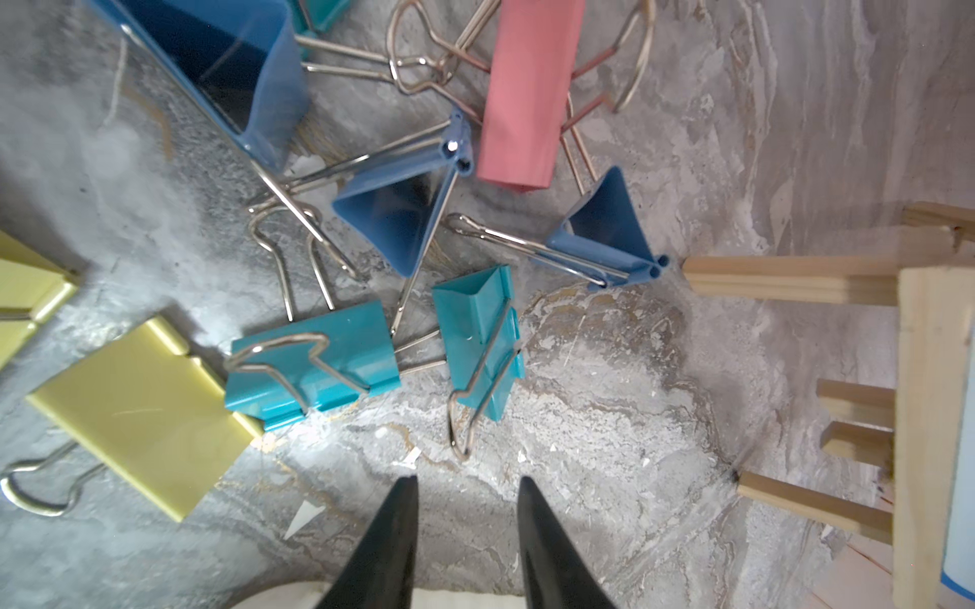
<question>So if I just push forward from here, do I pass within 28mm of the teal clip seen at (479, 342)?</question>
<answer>yes</answer>
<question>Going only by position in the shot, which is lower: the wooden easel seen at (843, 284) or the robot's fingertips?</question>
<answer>the robot's fingertips</answer>
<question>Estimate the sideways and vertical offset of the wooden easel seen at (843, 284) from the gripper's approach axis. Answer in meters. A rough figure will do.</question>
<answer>right: 0.16m, up: 0.03m</answer>
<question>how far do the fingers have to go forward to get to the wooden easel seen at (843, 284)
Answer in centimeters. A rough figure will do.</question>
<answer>roughly 7cm</answer>
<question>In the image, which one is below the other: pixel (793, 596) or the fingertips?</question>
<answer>pixel (793, 596)</answer>
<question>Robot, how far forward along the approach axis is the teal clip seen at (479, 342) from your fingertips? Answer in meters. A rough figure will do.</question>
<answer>roughly 0.05m</answer>
